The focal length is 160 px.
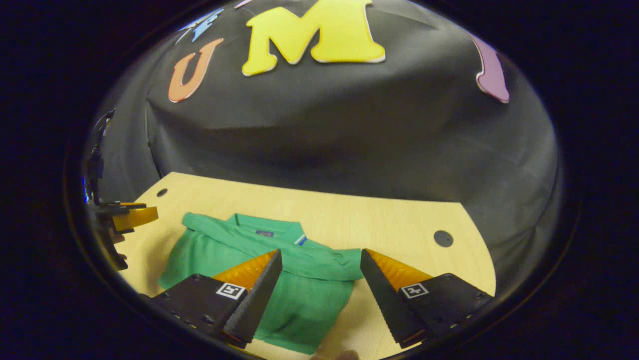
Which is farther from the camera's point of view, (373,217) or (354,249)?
(373,217)

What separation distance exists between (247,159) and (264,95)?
0.22 meters

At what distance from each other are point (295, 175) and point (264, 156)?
0.11m

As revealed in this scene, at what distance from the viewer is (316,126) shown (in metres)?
0.34

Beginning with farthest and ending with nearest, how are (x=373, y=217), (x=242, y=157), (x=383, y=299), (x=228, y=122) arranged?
(x=242, y=157), (x=228, y=122), (x=373, y=217), (x=383, y=299)

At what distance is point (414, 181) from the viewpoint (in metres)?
0.36

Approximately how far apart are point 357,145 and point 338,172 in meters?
0.10

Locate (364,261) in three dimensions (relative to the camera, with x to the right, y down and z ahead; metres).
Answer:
(0.043, 0.086, 0.135)

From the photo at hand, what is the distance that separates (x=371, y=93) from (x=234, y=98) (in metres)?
0.34

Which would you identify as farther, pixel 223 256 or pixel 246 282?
pixel 223 256

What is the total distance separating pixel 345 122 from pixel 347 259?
0.30m

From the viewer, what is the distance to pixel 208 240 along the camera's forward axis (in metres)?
0.23

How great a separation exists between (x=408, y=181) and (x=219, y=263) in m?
0.46

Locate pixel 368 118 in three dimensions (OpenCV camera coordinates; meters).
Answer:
(0.100, -0.155, 0.297)

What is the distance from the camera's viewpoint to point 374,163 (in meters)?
0.36

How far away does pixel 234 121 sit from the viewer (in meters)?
0.36

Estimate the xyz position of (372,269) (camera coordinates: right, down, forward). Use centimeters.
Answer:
(4.3, 8.1, 11.1)

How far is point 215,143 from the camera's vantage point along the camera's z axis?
0.42 meters

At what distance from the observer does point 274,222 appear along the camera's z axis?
30.4 centimetres

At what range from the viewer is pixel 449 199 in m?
0.36

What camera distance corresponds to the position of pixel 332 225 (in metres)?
0.31

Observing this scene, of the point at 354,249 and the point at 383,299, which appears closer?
the point at 383,299

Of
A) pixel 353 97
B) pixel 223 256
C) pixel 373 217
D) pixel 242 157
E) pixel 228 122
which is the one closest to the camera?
pixel 223 256
